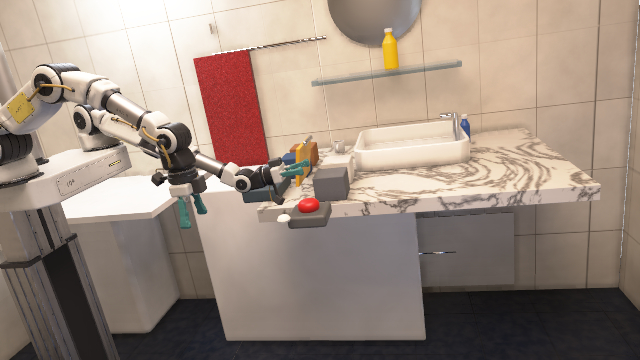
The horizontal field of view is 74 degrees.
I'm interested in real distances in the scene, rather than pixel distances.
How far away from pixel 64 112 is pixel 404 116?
6.336 ft

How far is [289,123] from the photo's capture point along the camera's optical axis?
7.313ft

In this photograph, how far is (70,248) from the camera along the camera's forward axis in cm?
148.8

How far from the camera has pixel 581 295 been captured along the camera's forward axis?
218.4cm

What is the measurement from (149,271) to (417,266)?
152.4 centimetres

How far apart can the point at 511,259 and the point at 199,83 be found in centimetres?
188.8

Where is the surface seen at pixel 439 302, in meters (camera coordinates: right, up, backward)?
(0.652, -0.668, -2.303)

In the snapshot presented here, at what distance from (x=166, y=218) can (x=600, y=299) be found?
2411mm

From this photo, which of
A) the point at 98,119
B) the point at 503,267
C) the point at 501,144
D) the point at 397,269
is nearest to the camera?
the point at 98,119

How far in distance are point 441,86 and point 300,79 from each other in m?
0.696

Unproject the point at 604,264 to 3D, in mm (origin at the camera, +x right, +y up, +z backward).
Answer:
(1465, -435, -2175)

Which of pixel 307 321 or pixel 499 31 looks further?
pixel 307 321

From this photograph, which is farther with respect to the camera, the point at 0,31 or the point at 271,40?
the point at 0,31

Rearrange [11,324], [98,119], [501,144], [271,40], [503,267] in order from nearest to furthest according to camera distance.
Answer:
[98,119]
[501,144]
[271,40]
[503,267]
[11,324]

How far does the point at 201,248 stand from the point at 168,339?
0.536m

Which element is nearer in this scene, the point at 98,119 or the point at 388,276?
the point at 98,119

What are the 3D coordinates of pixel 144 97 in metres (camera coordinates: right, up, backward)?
(-0.967, 0.454, -2.326)

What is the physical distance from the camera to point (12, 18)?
2.313 m

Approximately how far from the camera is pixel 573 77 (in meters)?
1.925

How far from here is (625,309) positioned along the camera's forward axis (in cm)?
203.7

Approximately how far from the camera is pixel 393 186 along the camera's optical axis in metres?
1.510

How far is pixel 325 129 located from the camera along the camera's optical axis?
7.235 ft

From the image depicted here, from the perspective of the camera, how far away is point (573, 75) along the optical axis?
75.67 inches
